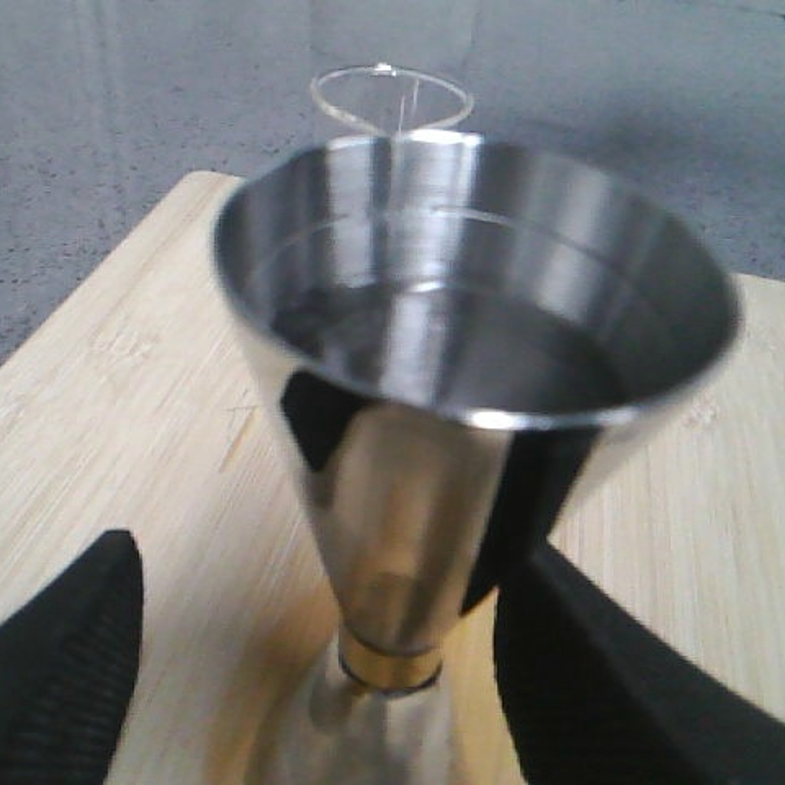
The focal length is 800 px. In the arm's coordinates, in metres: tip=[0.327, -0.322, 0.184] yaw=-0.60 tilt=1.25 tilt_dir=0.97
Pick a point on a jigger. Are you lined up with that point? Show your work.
Jigger: at (473, 318)
Where the gripper would land if it went straight down: (323, 588)
Gap right in the image ≈ 0.017 m
Gap up in the image ≈ 0.009 m
Image right, in the arm's axes = (cos(yaw), sin(yaw)) = (cos(-0.60), sin(-0.60)) = (0.825, -0.565)
Image up, in the arm's axes = (-sin(yaw), cos(yaw)) = (0.565, 0.825)
Move = gap right · image right + gap up · image up = 0.017 · (0.825, -0.565) + 0.009 · (0.565, 0.825) = (0.019, -0.002) m
Target = tip + move = (0.327, -0.322) + (0.019, -0.002) = (0.346, -0.324) m
Length of the move = √(0.019² + (-0.002)²) = 0.019 m
Lined up (within 0.02 m)? 0.019 < 0.02, so yes
